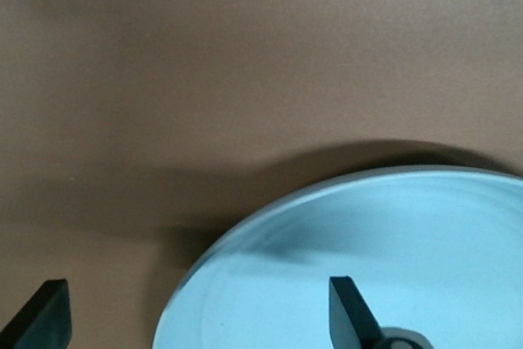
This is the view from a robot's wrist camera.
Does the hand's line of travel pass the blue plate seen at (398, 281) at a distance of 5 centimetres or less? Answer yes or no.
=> no
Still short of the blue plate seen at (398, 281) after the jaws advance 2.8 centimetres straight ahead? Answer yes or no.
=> no
